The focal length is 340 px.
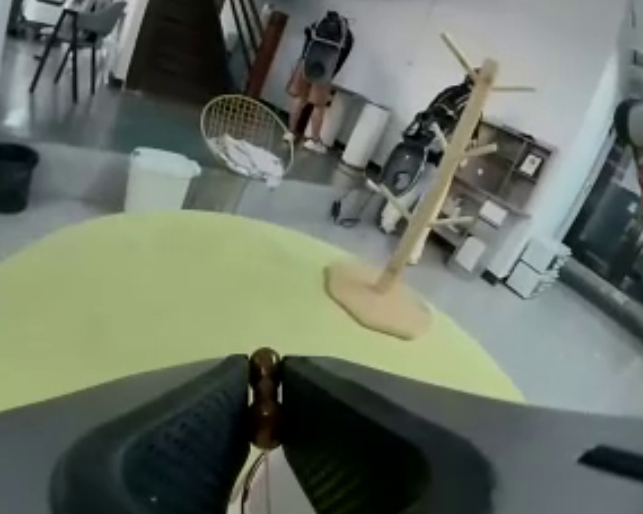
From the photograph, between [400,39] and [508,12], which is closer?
[508,12]

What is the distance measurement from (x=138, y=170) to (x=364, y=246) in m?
1.691

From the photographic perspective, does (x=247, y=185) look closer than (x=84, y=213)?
No

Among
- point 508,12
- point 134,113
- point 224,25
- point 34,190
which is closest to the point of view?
point 34,190

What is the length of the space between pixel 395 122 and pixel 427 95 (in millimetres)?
446

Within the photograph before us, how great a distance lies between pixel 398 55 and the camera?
3.336 metres

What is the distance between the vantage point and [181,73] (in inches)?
124.32

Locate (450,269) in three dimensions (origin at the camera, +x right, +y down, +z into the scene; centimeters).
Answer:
(108.0, 12.2, 287.6)

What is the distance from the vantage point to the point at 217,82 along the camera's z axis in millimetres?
3442

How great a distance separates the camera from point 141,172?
4.220 ft

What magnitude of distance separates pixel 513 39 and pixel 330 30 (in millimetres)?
1744

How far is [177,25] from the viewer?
3.290 metres

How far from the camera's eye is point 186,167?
1.444 metres

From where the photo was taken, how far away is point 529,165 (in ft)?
8.744

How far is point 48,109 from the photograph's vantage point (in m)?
1.501

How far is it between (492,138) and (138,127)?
2881mm

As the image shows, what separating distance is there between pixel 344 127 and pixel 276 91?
1.476m

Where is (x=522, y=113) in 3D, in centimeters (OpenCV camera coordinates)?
(179.2, -116.4, 264.7)

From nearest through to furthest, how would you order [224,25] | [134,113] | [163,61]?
1. [134,113]
2. [163,61]
3. [224,25]

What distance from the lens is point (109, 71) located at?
2.518 meters

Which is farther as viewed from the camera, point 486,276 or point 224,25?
point 224,25

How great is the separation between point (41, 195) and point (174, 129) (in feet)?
3.431

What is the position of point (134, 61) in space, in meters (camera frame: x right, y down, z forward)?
(-1.691, -1.757, 2.461)
